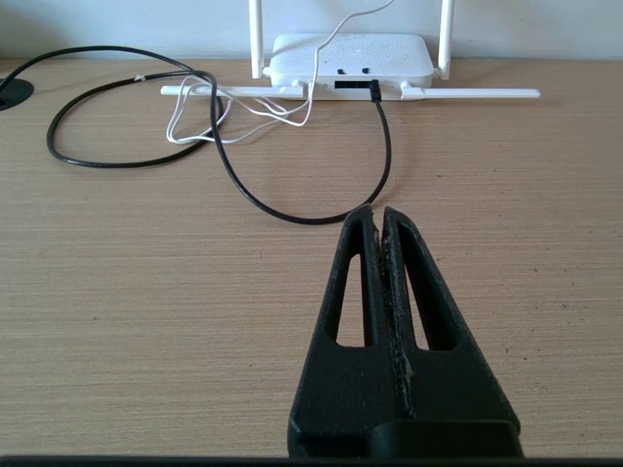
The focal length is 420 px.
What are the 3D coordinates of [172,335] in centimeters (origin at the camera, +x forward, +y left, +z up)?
(33.2, 10.6, -7.8)

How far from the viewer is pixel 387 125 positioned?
476 millimetres

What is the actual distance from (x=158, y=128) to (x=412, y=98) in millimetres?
305

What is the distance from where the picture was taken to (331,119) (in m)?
0.507

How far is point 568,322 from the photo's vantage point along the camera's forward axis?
12.42 inches

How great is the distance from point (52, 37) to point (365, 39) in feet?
1.474

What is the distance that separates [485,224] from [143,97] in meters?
0.448

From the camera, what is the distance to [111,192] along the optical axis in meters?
0.442

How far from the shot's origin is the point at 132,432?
0.286 meters

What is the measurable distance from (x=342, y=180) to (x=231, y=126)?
0.162m

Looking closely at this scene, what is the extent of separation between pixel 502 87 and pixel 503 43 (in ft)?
0.290

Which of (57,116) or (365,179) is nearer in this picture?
(365,179)

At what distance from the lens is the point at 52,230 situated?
41.3cm

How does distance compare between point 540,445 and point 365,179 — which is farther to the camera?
point 365,179

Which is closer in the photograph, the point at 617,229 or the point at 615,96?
the point at 617,229

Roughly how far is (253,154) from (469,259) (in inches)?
10.07

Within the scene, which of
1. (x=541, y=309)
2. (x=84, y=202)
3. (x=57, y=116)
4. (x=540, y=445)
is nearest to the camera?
(x=540, y=445)

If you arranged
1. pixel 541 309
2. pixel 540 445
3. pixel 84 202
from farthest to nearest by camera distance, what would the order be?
pixel 84 202 → pixel 541 309 → pixel 540 445

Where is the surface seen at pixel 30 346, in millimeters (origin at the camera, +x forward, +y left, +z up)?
(333, 211, -86)

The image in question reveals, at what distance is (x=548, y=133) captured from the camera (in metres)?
0.464

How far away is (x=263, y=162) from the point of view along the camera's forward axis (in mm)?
463

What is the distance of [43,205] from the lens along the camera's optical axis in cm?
43.5

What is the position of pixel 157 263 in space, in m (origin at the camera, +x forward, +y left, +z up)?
(0.378, 0.133, -0.026)
